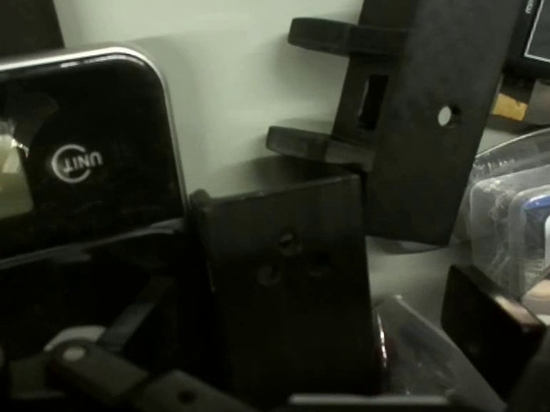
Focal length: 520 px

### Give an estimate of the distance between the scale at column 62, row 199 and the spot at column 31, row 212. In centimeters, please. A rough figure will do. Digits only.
1

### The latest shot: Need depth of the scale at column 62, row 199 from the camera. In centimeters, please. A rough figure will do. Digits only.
14

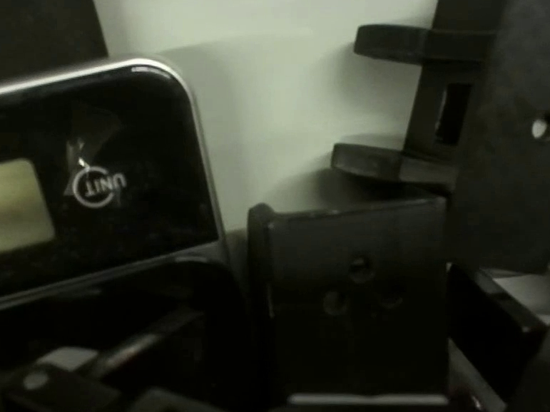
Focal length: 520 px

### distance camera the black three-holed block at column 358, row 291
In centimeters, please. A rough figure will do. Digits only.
13

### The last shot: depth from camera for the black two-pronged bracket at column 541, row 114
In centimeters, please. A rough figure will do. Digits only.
14

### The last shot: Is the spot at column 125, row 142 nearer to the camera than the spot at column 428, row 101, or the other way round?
spot at column 125, row 142

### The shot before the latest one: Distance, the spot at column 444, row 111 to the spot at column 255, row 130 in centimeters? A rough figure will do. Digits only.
6

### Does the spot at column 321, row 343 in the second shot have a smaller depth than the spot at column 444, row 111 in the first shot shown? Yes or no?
yes

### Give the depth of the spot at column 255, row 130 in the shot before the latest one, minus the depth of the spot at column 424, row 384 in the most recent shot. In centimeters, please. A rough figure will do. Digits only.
4

